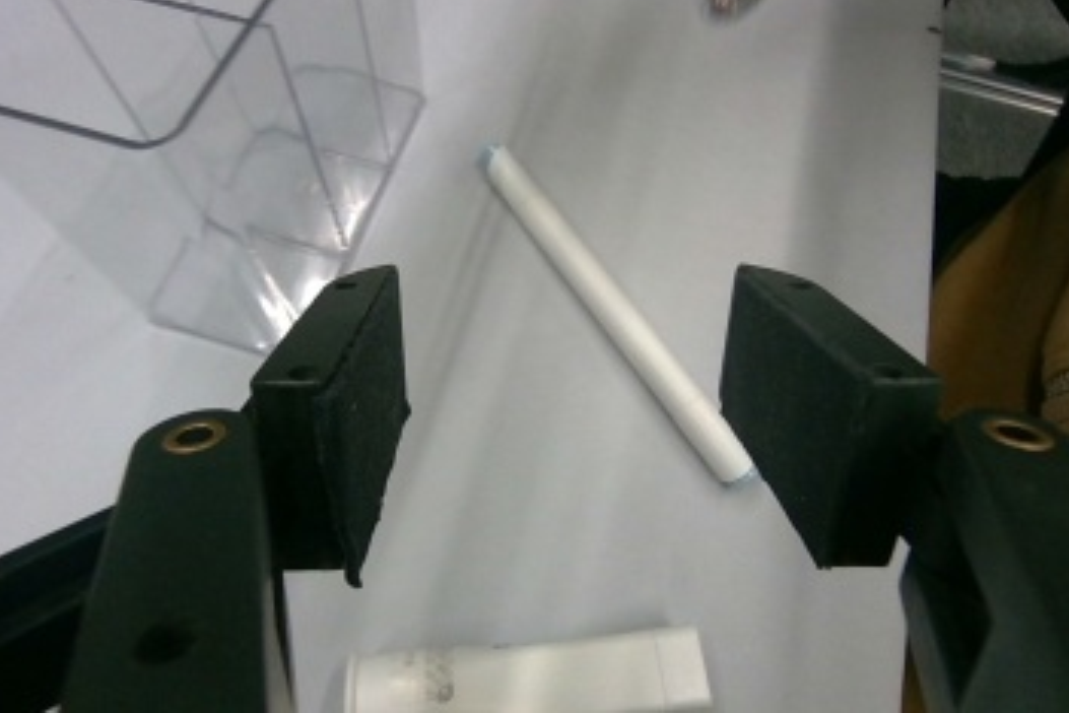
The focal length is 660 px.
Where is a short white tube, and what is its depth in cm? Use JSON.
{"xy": [531, 671], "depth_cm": 16.2}
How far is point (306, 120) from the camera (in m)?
0.18
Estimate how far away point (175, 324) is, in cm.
21.9
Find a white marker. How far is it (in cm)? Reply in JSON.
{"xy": [613, 306], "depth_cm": 22.0}
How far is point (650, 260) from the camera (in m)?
0.24
